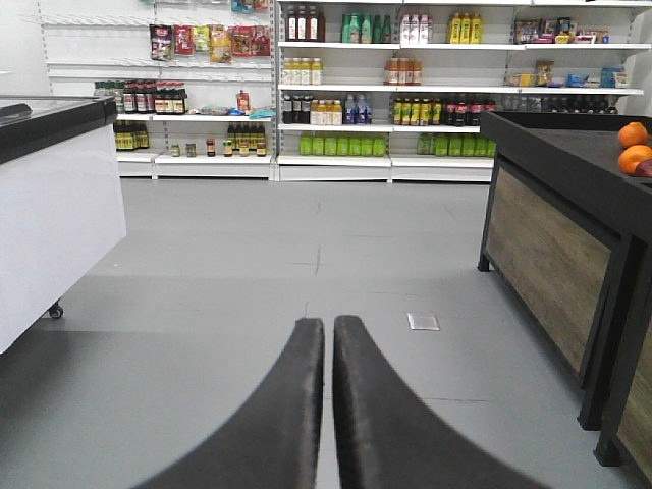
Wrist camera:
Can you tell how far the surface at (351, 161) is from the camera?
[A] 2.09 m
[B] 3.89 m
[B]

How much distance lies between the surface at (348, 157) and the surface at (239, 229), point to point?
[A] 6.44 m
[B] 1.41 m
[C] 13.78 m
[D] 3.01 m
[B]

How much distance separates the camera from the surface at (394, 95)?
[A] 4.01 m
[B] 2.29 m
[A]

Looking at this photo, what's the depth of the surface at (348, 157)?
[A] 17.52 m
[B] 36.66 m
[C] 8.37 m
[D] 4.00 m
[D]

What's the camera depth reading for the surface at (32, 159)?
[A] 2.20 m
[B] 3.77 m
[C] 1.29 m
[C]

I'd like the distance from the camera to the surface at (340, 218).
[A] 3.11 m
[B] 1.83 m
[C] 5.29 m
[A]

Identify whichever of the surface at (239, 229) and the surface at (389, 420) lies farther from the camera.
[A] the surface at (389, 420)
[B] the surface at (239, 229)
[B]

